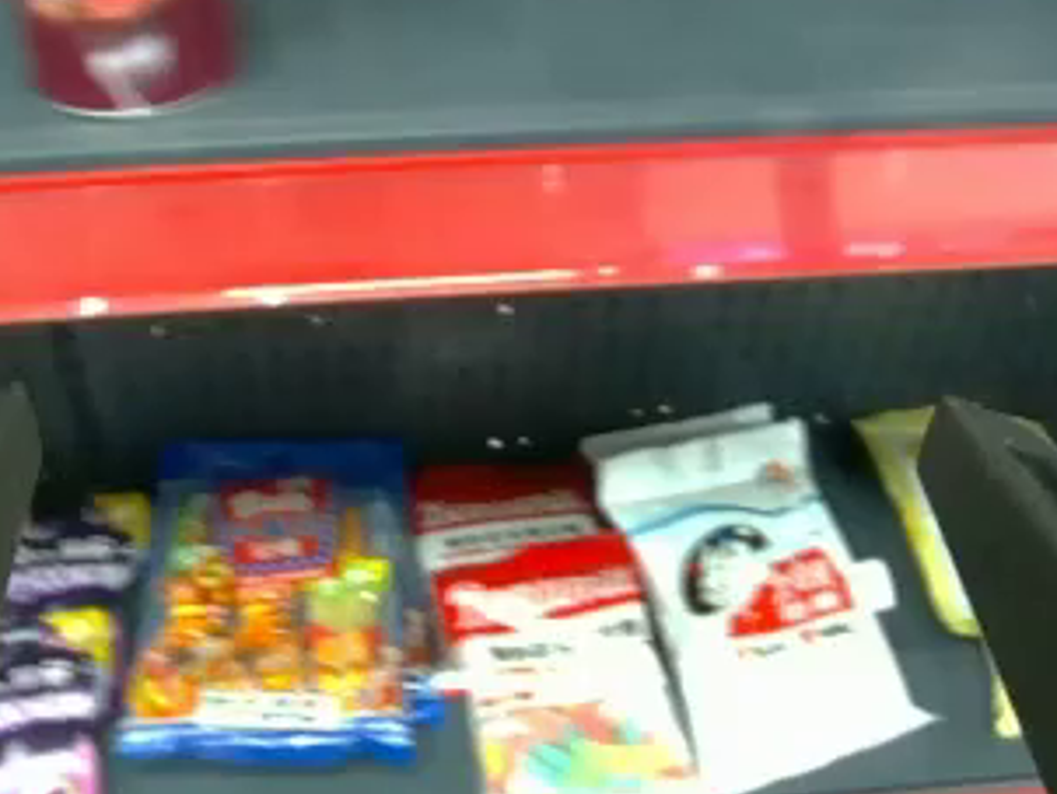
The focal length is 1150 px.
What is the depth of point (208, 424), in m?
0.77
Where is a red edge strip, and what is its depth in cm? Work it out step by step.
Pixel: (638, 215)
Edges: (628, 143), (636, 286)
Apparent span = √((636 - 628)² + (286 - 143)²) = 143 px
Physical span ≈ 4.0 cm
Depth = focal length × physical span / apparent span = 1150 × 4.0 / 143 = 32.2 cm
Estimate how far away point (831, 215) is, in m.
0.33
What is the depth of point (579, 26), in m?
0.37
